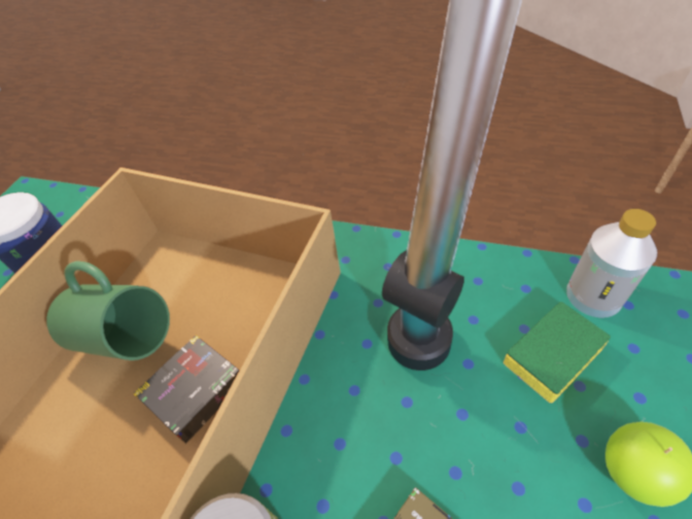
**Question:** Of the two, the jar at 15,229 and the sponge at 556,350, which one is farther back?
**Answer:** jar

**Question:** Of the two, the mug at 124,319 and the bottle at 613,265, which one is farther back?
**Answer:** mug

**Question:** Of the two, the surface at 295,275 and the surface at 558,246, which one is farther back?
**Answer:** surface at 558,246

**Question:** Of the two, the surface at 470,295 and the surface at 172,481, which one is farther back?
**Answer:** surface at 470,295

